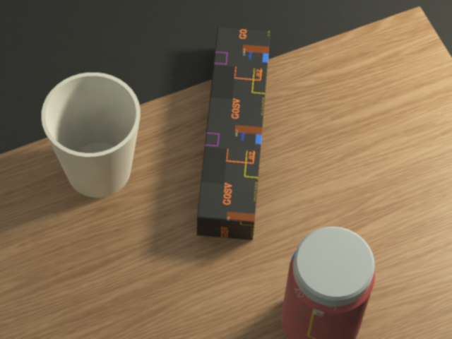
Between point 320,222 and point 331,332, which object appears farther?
point 320,222

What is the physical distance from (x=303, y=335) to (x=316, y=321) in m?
0.037

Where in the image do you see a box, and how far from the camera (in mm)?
(234,134), 1021 mm

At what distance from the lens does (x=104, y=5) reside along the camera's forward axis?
112.4 centimetres

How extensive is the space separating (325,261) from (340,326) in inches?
2.30

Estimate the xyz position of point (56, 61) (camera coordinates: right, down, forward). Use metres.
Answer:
(-0.150, -0.096, 1.093)

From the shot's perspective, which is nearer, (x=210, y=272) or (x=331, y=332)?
(x=331, y=332)

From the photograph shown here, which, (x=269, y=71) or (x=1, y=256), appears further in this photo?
(x=269, y=71)

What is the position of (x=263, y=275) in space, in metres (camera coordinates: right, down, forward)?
(0.030, 0.086, 0.998)

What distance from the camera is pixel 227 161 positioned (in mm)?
1008

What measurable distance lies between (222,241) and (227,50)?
169mm

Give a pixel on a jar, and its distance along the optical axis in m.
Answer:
(328, 285), 0.871 m

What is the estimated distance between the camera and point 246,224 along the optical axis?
3.238 ft

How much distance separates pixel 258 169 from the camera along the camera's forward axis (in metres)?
1.005

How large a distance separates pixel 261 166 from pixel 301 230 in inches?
2.69

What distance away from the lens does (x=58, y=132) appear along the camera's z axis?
0.998 m

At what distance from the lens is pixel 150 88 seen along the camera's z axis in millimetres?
1082

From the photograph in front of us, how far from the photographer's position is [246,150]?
101.4cm

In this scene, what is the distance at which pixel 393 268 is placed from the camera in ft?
3.292
